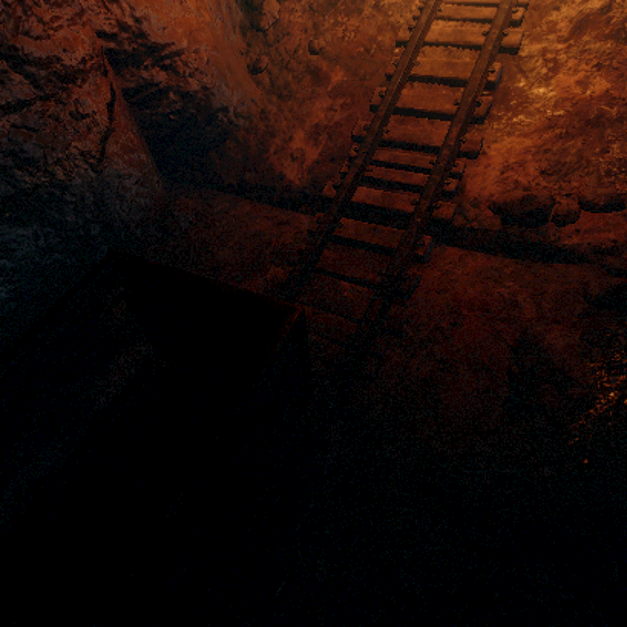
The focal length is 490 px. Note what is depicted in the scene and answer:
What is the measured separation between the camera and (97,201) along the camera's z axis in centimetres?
425

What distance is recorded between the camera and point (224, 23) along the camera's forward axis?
5.53 meters

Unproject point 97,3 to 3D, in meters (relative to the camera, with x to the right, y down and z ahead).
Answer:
(-1.76, -2.51, 3.85)

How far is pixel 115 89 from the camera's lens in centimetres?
432

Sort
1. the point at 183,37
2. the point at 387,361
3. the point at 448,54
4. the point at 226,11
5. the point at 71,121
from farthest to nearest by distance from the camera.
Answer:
the point at 226,11 → the point at 448,54 → the point at 183,37 → the point at 71,121 → the point at 387,361

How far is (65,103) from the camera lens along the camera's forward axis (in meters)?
3.88

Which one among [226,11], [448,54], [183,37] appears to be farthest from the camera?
[226,11]

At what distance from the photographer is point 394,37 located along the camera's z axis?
211 inches

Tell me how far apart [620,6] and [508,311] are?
3.19 metres

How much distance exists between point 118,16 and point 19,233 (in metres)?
2.02

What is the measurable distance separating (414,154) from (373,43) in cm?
158

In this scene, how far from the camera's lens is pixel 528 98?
15.6ft

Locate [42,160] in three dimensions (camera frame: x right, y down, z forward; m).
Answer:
(-2.26, -1.29, 3.88)

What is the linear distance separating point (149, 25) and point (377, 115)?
2219mm

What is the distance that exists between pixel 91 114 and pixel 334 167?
229 centimetres

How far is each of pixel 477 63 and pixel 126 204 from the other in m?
3.49

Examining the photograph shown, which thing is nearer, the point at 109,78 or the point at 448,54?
the point at 109,78

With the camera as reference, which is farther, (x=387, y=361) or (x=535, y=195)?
(x=535, y=195)

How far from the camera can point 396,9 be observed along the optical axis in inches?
215

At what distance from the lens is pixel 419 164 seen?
457 centimetres

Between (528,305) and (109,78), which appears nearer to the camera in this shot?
(528,305)

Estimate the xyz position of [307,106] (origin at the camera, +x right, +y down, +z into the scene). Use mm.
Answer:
(-92, -2216, 5294)

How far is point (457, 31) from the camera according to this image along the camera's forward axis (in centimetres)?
509
